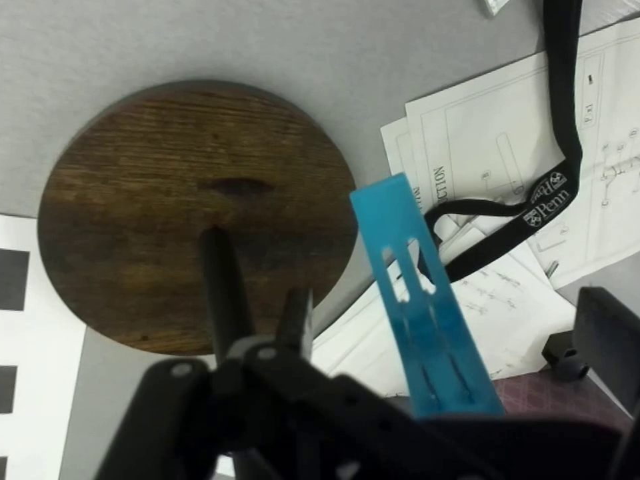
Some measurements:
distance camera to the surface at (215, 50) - 0.235 metres
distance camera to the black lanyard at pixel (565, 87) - 0.293 metres
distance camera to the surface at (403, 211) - 0.166 metres
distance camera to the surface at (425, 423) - 0.093 metres
